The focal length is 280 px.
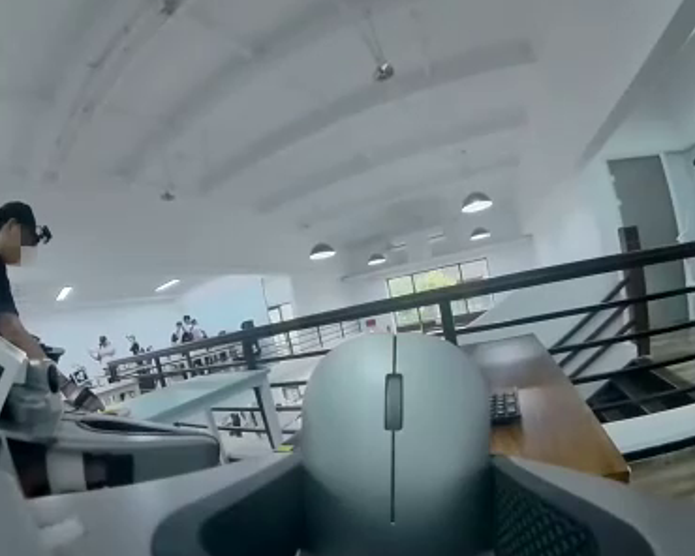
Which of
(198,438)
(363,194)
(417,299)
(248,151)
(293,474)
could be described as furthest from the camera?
(363,194)

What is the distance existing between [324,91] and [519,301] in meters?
3.235

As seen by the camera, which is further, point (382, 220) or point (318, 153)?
point (382, 220)

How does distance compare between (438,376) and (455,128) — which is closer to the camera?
(438,376)

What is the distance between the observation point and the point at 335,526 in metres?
0.065

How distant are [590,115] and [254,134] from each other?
12.716 ft

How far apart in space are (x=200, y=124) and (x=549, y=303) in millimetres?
4357

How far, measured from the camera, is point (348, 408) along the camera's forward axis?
0.079 m

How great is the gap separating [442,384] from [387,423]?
0.020m

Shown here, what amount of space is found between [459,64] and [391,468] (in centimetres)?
407.7

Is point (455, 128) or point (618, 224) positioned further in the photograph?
point (455, 128)

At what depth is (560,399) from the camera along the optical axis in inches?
17.41

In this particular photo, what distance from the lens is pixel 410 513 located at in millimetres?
61

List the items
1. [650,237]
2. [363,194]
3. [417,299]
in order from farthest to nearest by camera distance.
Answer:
1. [363,194]
2. [650,237]
3. [417,299]

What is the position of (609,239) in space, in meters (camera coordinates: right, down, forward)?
(3.141, -0.600, 2.620)

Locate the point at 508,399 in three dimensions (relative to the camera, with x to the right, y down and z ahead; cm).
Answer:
(31.5, 23.6, 47.0)

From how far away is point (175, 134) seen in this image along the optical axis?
10.812 feet

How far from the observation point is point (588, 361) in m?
1.997

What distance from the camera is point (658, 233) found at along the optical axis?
2.344 meters

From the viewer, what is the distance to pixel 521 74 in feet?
9.608

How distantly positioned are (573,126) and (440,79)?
1710mm

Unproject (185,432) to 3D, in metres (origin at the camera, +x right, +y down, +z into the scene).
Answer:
(-0.113, 0.099, 0.166)

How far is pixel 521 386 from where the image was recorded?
1.876 ft
